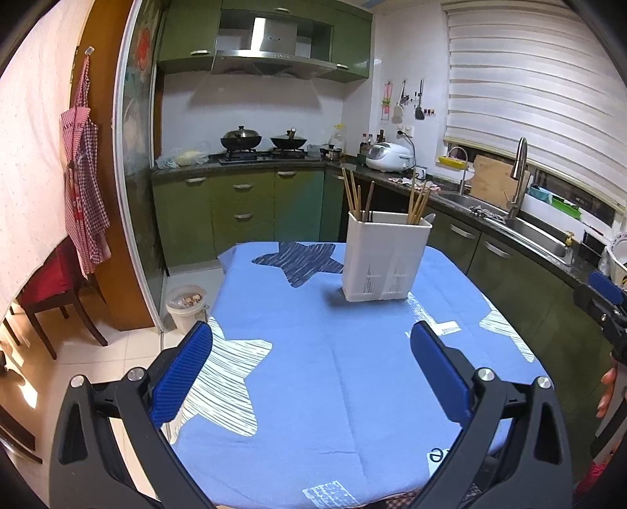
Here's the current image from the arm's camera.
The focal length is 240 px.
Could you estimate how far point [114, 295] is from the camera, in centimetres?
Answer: It's roughly 98.5 cm from the lens.
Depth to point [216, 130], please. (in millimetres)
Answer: Somewhere near 1751 mm.
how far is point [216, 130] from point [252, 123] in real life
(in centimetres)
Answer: Estimated: 33.6 cm.
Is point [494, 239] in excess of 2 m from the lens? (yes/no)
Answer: no
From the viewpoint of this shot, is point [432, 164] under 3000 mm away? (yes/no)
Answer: yes
